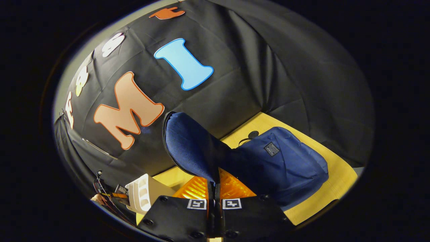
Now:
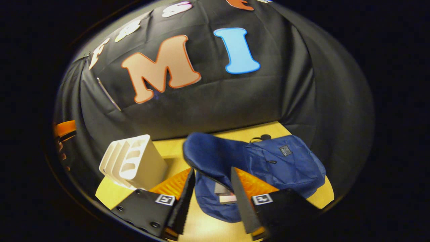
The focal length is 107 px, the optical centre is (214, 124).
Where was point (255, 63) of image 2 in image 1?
[207, 68]
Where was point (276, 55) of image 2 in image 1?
[224, 50]
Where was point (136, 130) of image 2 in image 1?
[140, 170]
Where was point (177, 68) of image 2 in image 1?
[139, 107]
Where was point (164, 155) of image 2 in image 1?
[170, 184]
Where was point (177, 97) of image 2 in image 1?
[155, 133]
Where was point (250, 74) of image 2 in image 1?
[207, 82]
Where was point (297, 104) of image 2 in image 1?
[272, 87]
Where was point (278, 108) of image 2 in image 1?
[254, 99]
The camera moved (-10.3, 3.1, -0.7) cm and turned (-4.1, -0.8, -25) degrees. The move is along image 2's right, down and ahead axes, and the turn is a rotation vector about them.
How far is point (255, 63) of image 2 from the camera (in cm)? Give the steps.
In image 1: (207, 68)
Lens distortion: too large to triangulate
Estimated depth ≈ 43.8 cm
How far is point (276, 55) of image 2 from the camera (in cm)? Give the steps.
In image 1: (224, 50)
Lens distortion: too large to triangulate
Estimated depth ≈ 41.5 cm
